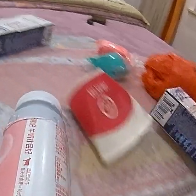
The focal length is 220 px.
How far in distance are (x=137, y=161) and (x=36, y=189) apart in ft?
0.45

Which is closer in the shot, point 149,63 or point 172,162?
point 172,162

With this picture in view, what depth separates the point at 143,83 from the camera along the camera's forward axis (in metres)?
0.32

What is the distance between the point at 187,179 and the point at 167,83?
12.6 cm

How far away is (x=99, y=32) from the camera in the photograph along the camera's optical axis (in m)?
1.27

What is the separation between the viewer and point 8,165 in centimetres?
10.0

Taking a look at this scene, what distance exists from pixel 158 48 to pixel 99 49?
1241 millimetres

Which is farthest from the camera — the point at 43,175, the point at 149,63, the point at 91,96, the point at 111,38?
the point at 111,38

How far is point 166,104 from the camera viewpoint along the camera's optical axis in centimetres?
23.8

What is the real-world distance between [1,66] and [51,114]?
141 mm

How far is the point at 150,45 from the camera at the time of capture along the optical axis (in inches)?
56.93

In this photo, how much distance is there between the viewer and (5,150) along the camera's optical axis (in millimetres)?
112

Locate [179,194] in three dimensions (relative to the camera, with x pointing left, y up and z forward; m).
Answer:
(-0.089, -0.088, 0.197)

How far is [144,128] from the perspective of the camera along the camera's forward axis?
0.22 meters

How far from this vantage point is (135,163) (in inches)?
8.07

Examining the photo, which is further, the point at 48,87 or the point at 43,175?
the point at 48,87

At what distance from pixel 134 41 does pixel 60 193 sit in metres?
1.37

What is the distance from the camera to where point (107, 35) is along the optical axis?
1.26 meters

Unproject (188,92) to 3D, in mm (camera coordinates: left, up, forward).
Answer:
(-124, 14, 280)

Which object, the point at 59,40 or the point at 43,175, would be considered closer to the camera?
the point at 43,175

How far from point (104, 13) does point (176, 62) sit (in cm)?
155.8

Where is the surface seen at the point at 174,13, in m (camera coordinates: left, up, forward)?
(-0.938, 0.993, 2.287)

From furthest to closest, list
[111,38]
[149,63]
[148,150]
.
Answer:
[111,38]
[149,63]
[148,150]
